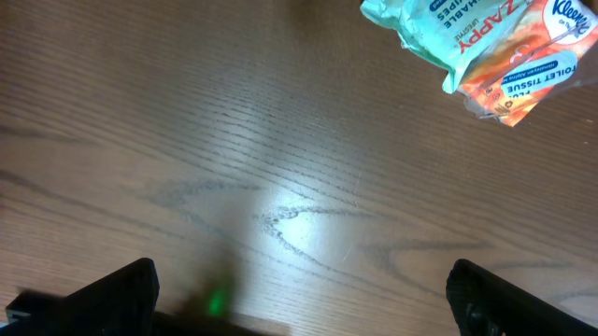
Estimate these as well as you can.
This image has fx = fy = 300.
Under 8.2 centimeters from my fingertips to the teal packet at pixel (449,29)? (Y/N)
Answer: N
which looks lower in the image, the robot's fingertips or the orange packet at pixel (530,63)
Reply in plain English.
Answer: The robot's fingertips are lower in the image.
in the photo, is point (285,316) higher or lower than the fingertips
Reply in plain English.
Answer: In the photo, point (285,316) appears lower than the fingertips.
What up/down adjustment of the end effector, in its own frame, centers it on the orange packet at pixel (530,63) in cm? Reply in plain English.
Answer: Roughly 4.9 centimeters up.
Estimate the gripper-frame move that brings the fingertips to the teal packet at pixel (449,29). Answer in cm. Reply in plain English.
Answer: Measured from the fingertips in the gripper frame, the teal packet at pixel (449,29) lies 8.5 centimeters right, 6.8 centimeters up and 11.9 centimeters forward.
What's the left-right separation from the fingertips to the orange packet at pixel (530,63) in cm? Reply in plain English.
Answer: 14.0 centimeters right to line up with the orange packet at pixel (530,63).
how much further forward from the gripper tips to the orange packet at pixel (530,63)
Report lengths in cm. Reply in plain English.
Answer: About 12.4 centimeters, forward only.
